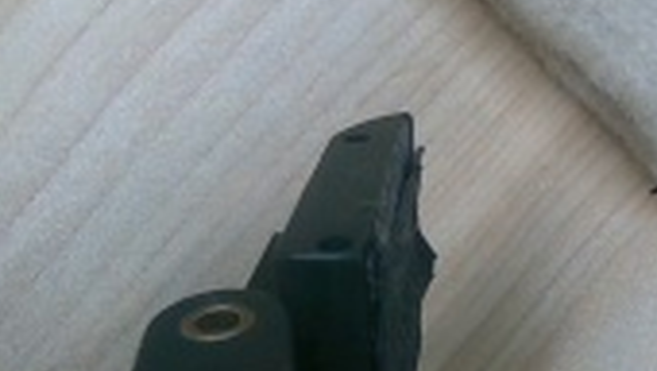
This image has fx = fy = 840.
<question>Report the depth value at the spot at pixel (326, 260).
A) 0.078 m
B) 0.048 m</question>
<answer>A</answer>
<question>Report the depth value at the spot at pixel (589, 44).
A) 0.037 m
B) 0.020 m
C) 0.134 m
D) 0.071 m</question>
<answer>C</answer>
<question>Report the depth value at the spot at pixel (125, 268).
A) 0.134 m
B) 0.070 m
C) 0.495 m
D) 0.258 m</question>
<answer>A</answer>
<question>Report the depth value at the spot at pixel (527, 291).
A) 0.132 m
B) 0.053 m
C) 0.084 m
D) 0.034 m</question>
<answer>A</answer>
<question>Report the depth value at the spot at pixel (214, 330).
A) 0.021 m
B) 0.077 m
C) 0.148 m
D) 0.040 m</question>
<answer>B</answer>
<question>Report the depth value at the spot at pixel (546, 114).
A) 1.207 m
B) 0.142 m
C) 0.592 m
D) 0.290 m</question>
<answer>B</answer>
